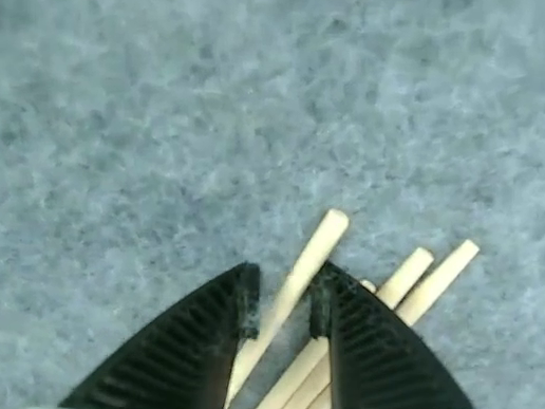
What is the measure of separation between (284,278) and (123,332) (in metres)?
0.046

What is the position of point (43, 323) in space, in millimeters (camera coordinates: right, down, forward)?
(-60, 31, 129)

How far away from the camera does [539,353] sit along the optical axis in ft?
0.421

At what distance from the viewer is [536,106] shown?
3.79 inches

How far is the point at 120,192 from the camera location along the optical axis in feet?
0.358

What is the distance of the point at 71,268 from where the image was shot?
120mm

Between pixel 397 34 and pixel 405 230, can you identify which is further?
pixel 405 230

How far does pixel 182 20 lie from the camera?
91 mm

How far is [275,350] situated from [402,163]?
62mm

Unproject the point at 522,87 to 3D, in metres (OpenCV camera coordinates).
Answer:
(0.051, -0.024, 0.095)

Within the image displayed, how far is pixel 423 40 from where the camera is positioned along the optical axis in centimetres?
9.1

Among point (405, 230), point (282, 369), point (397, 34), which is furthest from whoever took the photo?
point (282, 369)

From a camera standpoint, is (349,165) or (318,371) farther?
(318,371)

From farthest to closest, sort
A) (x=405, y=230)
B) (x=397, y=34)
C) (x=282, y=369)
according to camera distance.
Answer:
(x=282, y=369) → (x=405, y=230) → (x=397, y=34)

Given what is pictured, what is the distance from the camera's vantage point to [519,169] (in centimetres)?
10.3

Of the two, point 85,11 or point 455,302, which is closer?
point 85,11

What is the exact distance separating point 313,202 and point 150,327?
4.4cm

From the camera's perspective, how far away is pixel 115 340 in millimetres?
130

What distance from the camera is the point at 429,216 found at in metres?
0.110

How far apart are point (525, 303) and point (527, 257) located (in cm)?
1.5

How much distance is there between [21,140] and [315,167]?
0.064m

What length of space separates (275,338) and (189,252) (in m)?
0.035

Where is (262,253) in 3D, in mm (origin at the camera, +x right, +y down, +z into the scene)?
(-2, 12, 116)
